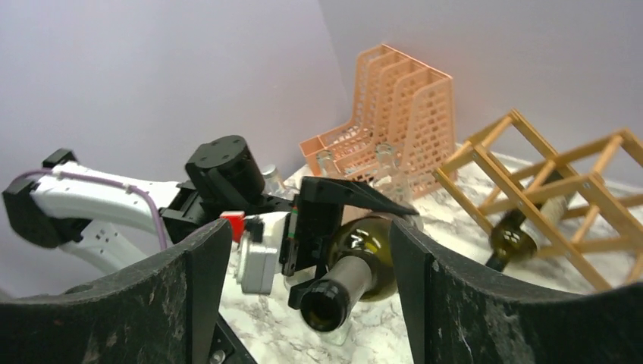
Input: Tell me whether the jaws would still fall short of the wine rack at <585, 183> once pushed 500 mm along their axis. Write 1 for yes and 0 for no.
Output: 0
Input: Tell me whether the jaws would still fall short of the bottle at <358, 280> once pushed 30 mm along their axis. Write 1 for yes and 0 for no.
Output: 0
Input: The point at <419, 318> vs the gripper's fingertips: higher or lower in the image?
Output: lower
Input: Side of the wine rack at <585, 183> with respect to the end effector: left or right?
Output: right
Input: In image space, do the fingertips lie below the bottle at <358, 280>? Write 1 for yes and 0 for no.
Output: 0
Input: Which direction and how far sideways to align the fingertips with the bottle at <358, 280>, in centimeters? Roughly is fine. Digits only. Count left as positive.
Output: -3
